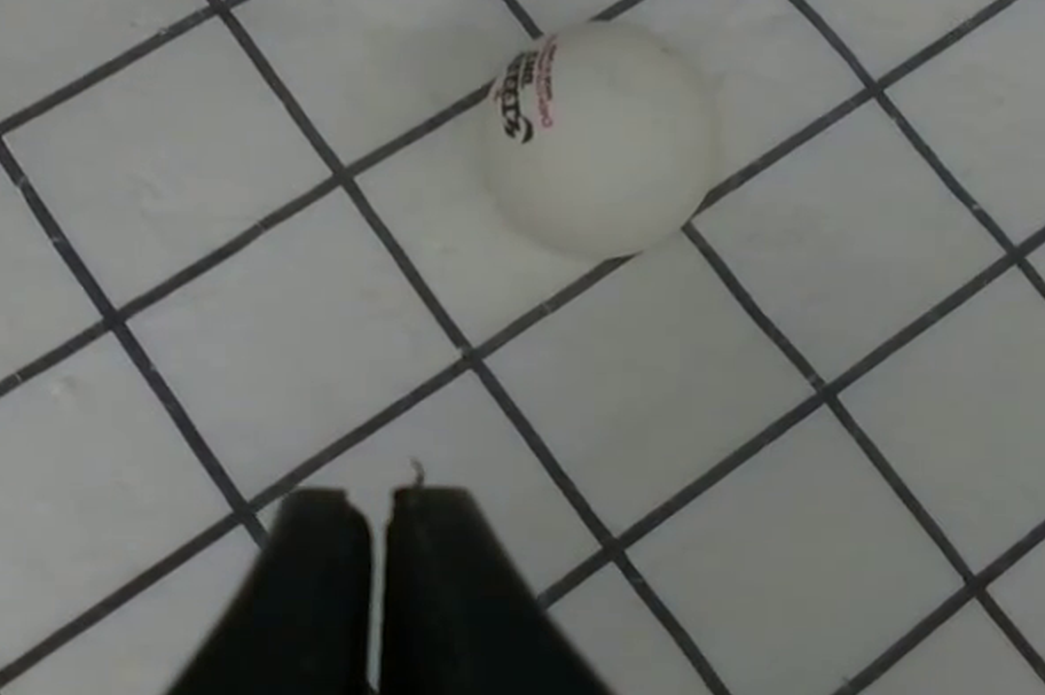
The true width of the white table tennis ball at [595, 119] is 3.8 centimeters.
The z-distance from the camera to the white table tennis ball at [595, 119] is 25.5 centimeters.
